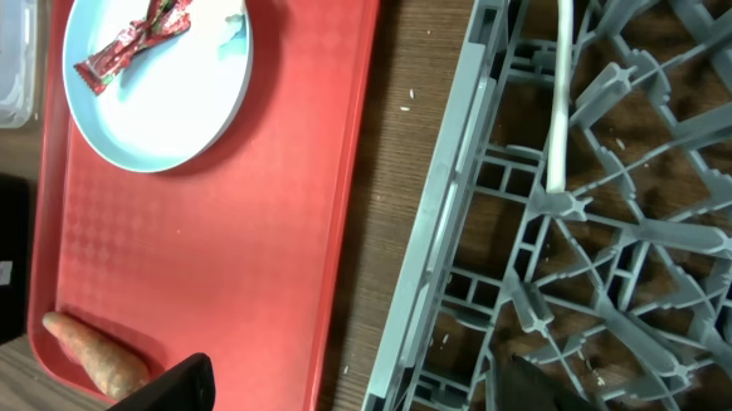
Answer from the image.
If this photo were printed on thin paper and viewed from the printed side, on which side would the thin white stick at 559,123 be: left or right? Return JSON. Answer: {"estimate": "right"}
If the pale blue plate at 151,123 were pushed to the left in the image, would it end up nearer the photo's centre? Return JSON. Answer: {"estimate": "no"}
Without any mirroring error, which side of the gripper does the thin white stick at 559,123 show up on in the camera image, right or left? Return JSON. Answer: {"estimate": "right"}
